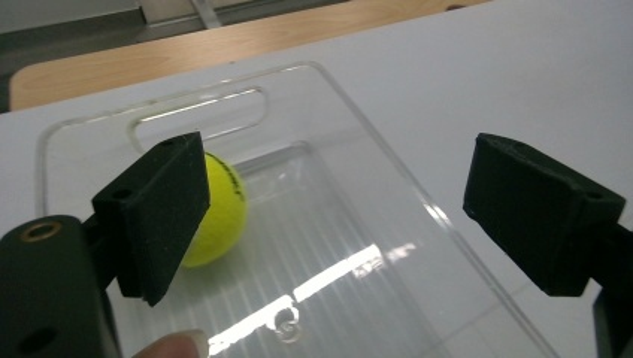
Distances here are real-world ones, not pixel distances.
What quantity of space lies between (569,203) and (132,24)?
1858 millimetres

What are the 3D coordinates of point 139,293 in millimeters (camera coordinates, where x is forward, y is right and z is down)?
(71, -39, 25)

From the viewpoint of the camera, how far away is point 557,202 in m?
0.070

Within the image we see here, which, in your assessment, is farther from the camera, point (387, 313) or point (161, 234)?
point (387, 313)

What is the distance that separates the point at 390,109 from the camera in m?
0.296

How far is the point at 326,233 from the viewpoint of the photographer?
218 mm

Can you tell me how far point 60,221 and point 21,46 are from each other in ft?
6.060

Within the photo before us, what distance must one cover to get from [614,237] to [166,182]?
97 mm

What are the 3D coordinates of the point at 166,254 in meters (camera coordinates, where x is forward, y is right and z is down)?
(0.076, -0.035, 0.018)

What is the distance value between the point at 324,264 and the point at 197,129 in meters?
0.151

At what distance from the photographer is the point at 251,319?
0.182m

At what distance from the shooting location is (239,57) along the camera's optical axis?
0.370 metres

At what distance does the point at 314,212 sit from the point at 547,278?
0.162 m

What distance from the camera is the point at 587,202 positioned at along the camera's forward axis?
0.064 m

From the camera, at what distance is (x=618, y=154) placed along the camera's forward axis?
29.1 centimetres

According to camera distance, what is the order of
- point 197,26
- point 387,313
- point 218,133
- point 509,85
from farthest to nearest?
point 197,26, point 509,85, point 218,133, point 387,313

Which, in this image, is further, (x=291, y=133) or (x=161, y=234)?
(x=291, y=133)

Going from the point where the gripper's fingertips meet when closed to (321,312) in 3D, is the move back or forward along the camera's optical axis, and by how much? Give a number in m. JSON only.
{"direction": "forward", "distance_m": 0.080}

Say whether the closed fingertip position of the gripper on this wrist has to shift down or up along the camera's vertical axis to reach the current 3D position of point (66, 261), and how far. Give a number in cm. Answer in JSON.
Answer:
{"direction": "down", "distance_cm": 1.9}

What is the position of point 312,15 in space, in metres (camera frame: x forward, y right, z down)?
(0.431, -0.005, -0.219)

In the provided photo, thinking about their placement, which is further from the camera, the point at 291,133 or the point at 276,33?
the point at 276,33

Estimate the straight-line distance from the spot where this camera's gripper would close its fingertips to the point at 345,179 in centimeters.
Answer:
13.9

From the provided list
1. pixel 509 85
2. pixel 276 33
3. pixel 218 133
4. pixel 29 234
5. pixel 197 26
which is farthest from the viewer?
pixel 197 26

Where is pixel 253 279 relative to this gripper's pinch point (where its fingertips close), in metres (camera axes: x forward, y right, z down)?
(0.088, -0.043, 0.065)

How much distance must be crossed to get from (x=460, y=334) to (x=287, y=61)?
0.280 meters

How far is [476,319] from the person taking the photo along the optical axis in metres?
0.195

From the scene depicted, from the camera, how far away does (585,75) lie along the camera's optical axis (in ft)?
1.182
